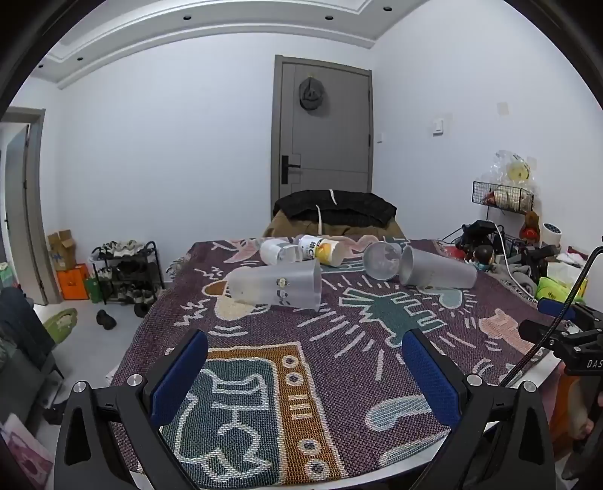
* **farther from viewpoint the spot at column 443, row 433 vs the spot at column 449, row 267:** the spot at column 449, row 267
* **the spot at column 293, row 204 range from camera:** 90.3 cm
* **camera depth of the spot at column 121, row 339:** 121.8 cm
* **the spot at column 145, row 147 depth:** 142.1 cm
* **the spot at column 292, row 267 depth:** 37.2 cm
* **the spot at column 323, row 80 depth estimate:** 155.4 cm
